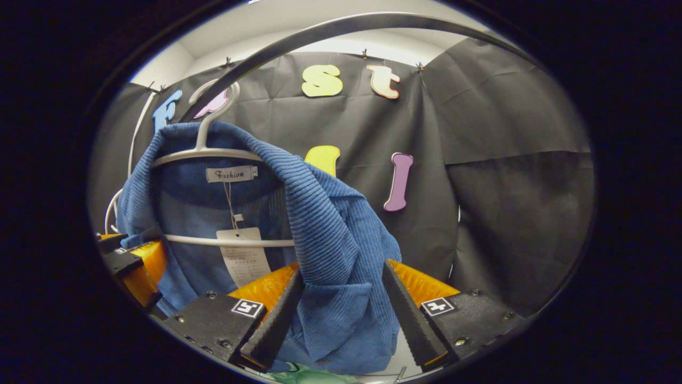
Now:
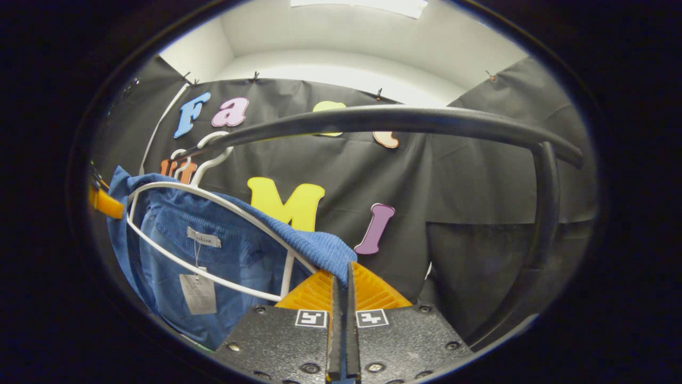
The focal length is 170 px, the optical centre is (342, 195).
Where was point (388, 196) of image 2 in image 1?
[404, 144]
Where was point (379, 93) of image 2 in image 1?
[364, 53]
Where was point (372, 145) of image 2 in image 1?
[374, 98]
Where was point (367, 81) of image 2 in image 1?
[348, 47]
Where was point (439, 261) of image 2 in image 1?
[468, 203]
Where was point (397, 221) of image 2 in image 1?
[416, 170]
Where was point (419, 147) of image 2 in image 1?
[418, 96]
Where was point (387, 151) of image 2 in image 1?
[390, 102]
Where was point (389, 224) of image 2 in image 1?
[410, 173]
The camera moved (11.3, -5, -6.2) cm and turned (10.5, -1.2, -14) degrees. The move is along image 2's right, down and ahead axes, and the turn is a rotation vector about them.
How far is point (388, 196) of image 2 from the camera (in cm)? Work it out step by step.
Same point in image 1: (404, 144)
Lens distortion: too large to triangulate
Estimated depth ~ 79.1 cm
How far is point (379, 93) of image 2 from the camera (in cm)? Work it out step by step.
Same point in image 1: (364, 53)
Lens distortion: too large to triangulate
Estimated depth ~ 88.6 cm
